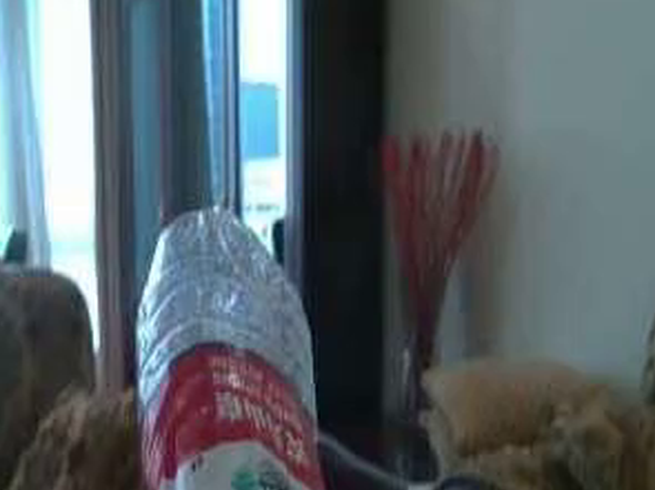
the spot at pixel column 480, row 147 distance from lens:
262 cm.
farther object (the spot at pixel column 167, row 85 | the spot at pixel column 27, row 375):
The spot at pixel column 167, row 85.
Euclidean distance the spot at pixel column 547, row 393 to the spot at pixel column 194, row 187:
181 cm.
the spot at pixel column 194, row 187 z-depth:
329 cm.
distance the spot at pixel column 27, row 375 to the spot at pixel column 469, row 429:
116 cm.
